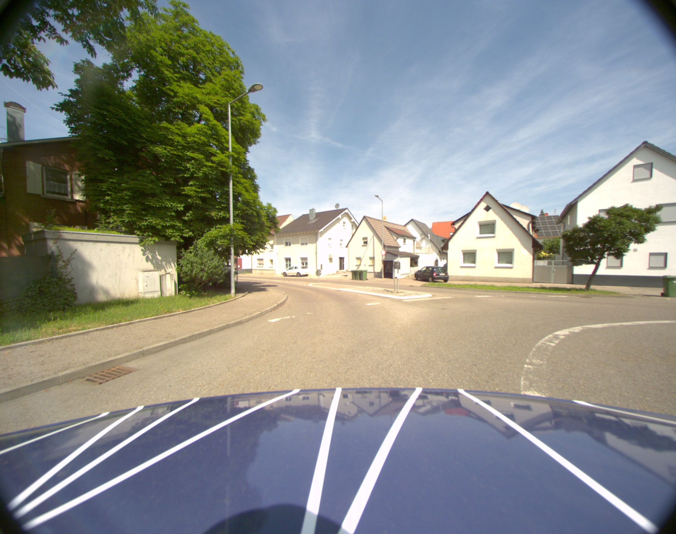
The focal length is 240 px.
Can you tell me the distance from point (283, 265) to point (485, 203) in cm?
2639

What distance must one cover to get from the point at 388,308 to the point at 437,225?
55.2 metres

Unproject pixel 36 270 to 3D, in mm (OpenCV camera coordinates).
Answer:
(-7864, 32, 6164)

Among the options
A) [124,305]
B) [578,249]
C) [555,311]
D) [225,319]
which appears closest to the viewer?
[225,319]

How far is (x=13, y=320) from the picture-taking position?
5785mm

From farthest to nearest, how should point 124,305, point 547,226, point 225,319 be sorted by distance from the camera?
point 547,226 → point 124,305 → point 225,319

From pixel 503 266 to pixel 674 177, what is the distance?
999 cm

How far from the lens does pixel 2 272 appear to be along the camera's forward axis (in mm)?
5766

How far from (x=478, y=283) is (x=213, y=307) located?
19557 millimetres

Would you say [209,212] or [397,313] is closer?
[397,313]

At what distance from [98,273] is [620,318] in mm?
17476

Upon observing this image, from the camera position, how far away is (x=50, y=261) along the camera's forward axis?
7240 millimetres

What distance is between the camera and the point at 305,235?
107 feet

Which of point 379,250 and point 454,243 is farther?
point 379,250

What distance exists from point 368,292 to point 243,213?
8.11 m

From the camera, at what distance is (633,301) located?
37.2 ft

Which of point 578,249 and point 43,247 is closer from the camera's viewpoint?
point 43,247

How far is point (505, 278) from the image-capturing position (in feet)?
63.8

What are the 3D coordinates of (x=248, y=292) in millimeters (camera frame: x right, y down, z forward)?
(-5342, 1370, 14030)

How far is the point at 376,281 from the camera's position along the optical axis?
75.9 feet

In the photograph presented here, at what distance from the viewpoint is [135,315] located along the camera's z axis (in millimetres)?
6472

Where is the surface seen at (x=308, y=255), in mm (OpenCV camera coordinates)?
(-4223, -1969, 32519)

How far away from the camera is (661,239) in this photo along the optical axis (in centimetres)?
1466
